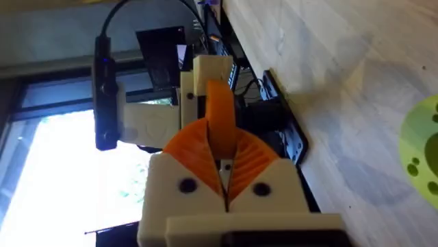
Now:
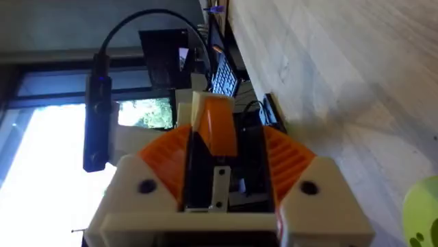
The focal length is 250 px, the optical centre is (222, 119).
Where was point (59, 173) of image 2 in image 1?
[68, 179]
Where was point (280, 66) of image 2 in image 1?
[276, 40]
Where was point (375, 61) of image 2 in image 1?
[365, 10]
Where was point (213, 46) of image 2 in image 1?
[210, 36]
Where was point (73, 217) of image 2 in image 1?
[86, 222]
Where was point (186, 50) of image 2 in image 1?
[184, 46]
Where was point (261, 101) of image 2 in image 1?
[260, 78]
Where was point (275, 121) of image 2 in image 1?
[276, 95]
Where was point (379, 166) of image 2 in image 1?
[376, 110]
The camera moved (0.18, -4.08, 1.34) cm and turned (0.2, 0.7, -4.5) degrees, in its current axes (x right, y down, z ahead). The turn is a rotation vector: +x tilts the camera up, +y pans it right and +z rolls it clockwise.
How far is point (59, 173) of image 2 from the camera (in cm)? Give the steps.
Same point in image 1: (68, 179)
Lens distortion: small
Without the rotation = (68, 179) rotated by (-0.2, -0.7, 4.5) degrees = (59, 168)
Parallax in y = 168 - 173 = -5 px, too small to triangulate
Estimated depth ≈ 254.9 cm
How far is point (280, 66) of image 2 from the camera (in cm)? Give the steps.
Same point in image 1: (276, 40)
Lens distortion: small
Without the rotation = (276, 40) rotated by (-0.2, -0.7, 4.5) degrees = (279, 46)
Parallax in y = 46 - 66 = -20 px
Pixels from centre = 46 - 119 = -73 px
Depth = (focal length * move down - pixels from centre * move ahead) / parallax = (250 * (-4.08) - (-73) * 1.34) / (-20) = (-1020 - (-97.82)) / (-20) = -922.18 / (-20) = 46.1 cm
